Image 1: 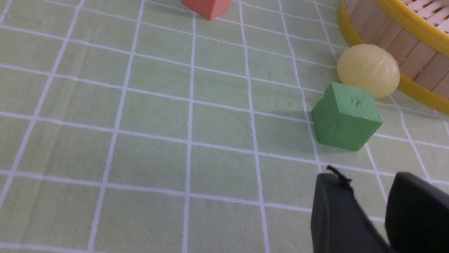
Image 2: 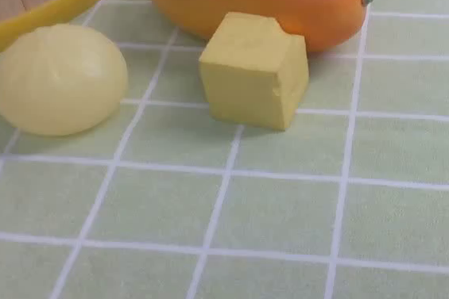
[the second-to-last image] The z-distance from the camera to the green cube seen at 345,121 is 26.7 centimetres.
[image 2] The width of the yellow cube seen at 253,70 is 5.1 centimetres.
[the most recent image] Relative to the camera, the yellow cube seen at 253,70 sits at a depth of 29.2 centimetres.
